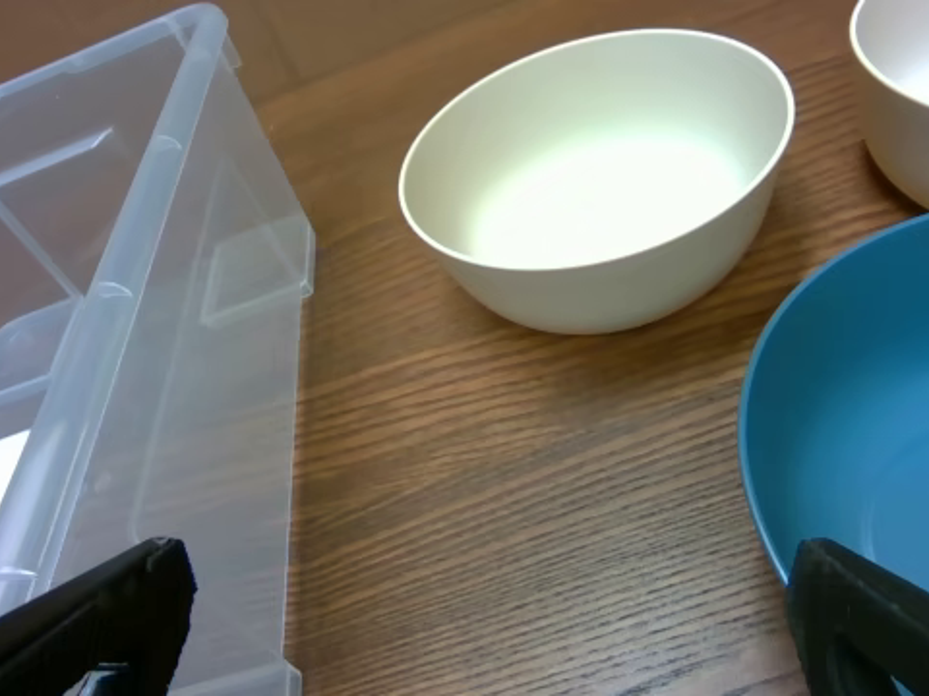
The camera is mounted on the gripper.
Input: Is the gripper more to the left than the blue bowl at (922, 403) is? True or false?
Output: true
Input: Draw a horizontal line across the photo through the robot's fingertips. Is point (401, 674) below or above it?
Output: below
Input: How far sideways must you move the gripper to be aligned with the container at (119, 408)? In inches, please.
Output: left: 3.9in
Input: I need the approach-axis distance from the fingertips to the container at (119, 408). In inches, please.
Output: approximately 2.9in
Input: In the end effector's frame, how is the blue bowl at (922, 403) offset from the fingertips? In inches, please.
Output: right: 5.9in / down: 1.4in / forward: 4.5in
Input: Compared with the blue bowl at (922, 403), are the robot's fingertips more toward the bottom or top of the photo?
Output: bottom
